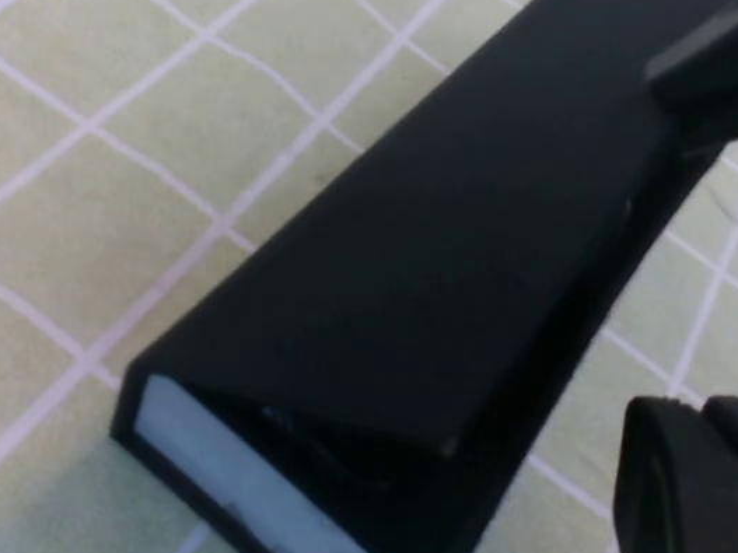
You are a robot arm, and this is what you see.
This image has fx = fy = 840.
Question: What's the z-distance of the surface at <245, 382> from the camera? Round it. Reply in plain English.
Answer: The camera is separated from the surface at <245, 382> by 0.14 meters.

Question: Is it the surface at <223, 25> or the surface at <691, 102> that's farther from the camera? Reply in plain English.
Answer: Between the surface at <223, 25> and the surface at <691, 102>, the object deeper in the scene is the surface at <223, 25>.

Question: The surface at <157, 525> and the surface at <6, 3>: which of them is farther from the lens? Reply in plain English.
Answer: Comparing how far the surface at <157, 525> and the surface at <6, 3> are from the camera, the farther is the surface at <6, 3>.

